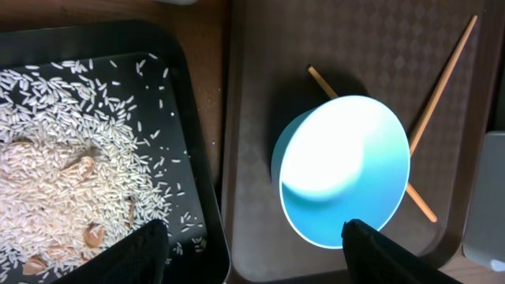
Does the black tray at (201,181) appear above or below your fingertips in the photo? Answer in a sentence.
In the photo, the black tray at (201,181) is above the fingertips.
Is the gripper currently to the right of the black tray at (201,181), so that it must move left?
yes
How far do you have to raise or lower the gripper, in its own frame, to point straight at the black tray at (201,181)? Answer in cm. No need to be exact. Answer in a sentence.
The gripper's vertical error to the black tray at (201,181), expressed in its own frame, is 4 cm down.
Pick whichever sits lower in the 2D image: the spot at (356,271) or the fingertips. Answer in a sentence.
The spot at (356,271) is lower in the 2D image.
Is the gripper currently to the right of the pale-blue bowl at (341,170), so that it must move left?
no
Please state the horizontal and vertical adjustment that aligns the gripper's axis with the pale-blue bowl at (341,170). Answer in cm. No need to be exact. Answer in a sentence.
Aligning the claw with the pale-blue bowl at (341,170) in the end effector's frame takes 8 cm to the right and 6 cm down.
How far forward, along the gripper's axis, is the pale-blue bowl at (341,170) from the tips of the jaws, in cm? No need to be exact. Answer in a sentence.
The gripper's remaining advance to be level with the pale-blue bowl at (341,170) is 13 cm.
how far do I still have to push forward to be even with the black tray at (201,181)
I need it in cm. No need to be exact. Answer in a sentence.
Moving straight along its axis, the tool tip reaches the level of the black tray at (201,181) after 10 cm.
